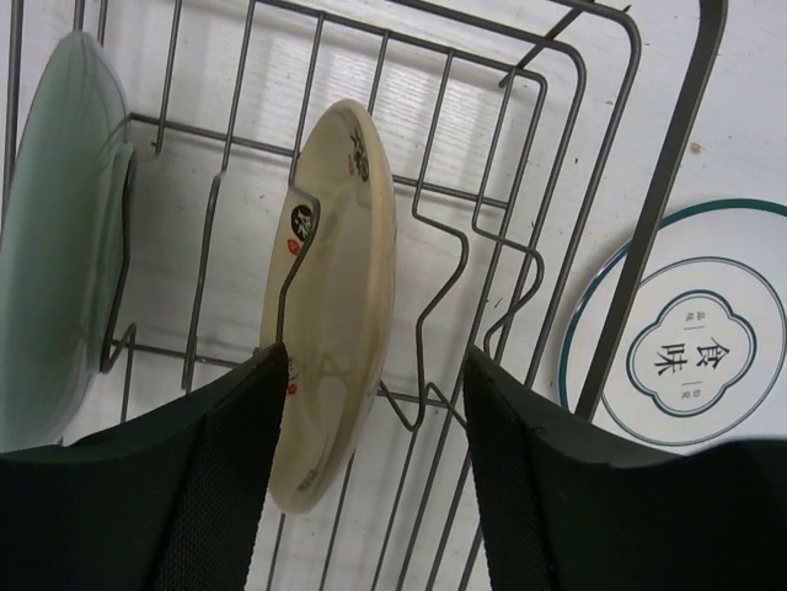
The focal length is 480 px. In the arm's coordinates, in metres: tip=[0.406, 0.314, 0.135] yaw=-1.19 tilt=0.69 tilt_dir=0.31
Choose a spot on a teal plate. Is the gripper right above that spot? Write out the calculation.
Teal plate: at (64, 243)
Spot straight below the gripper: (373, 356)
Gap right in the picture ≈ -0.086 m
Gap up in the picture ≈ 0.035 m
Picture right, in the arm's axes = (cos(yaw), sin(yaw)) = (cos(-1.19), sin(-1.19)) = (0.372, -0.928)
Picture up, in the arm's axes = (-sin(yaw), cos(yaw)) = (0.928, 0.372)
Move = gap right × picture right + gap up × picture up = -0.086 × (0.372, -0.928) + 0.035 × (0.928, 0.372) = (0.000, 0.093) m
Target = tip + move = (0.406, 0.314) + (0.000, 0.093) = (0.406, 0.407) m
Distance to move = √(0.000² + 0.093²) = 0.093 m
Lined up (within 0.02 m)? 0.093 ≥ 0.02, so no
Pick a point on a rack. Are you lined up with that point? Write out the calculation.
Rack: at (431, 397)
Spot straight below the gripper: (373, 356)
Gap right in the picture ≈ 0.035 m
Gap up in the picture ≈ -0.064 m
Picture right, in the arm's axes = (cos(yaw), sin(yaw)) = (cos(-1.19), sin(-1.19)) = (0.372, -0.928)
Picture up, in the arm's axes = (-sin(yaw), cos(yaw)) = (0.928, 0.372)
Move = gap right × picture right + gap up × picture up = 0.035 × (0.372, -0.928) + (-0.064) × (0.928, 0.372) = (-0.046, -0.056) m
Target = tip + move = (0.406, 0.314) + (-0.046, -0.056) = (0.360, 0.258) m
Distance to move = √((-0.046)² + (-0.056)²) = 0.072 m
Lined up (within 0.02 m)? 0.072 ≥ 0.02, so no
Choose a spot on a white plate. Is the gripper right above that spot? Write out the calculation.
White plate: at (695, 381)
Spot straight below the gripper: (373, 356)
Gap right in the picture ≈ 0.196 m
Gap up in the picture ≈ -0.056 m
Picture right, in the arm's axes = (cos(yaw), sin(yaw)) = (cos(-1.19), sin(-1.19)) = (0.372, -0.928)
Picture up, in the arm's axes = (-sin(yaw), cos(yaw)) = (0.928, 0.372)
Move = gap right × picture right + gap up × picture up = 0.196 × (0.372, -0.928) + (-0.056) × (0.928, 0.372) = (0.021, -0.203) m
Target = tip + move = (0.406, 0.314) + (0.021, -0.203) = (0.427, 0.111) m
Distance to move = √(0.021² + (-0.203)²) = 0.204 m
Lined up (within 0.02 m)? 0.204 ≥ 0.02, so no
